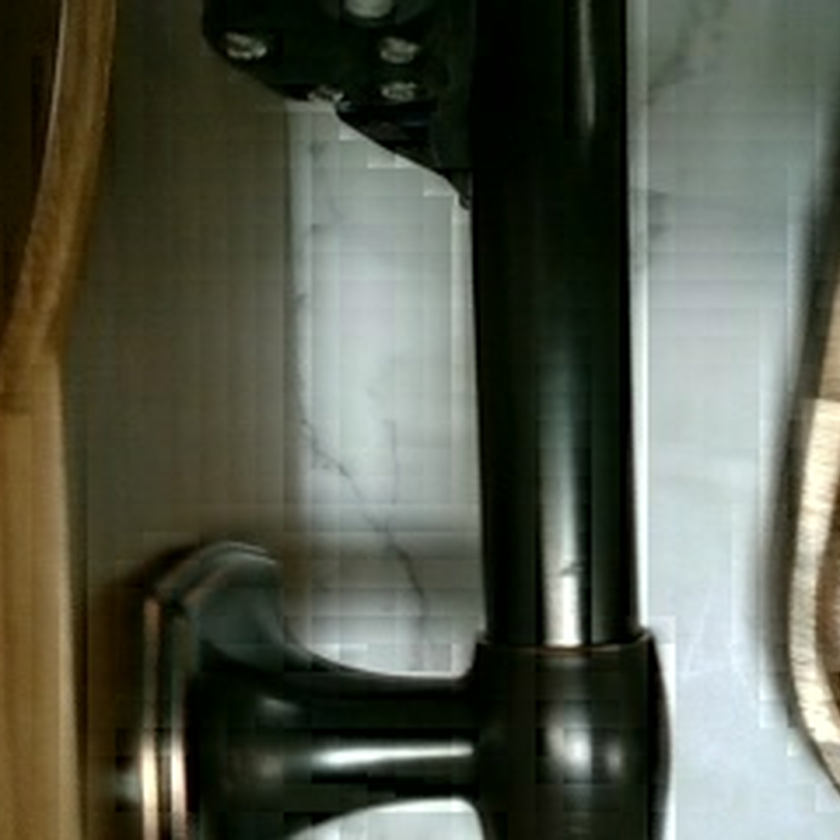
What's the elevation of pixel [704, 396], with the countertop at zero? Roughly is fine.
0 centimeters

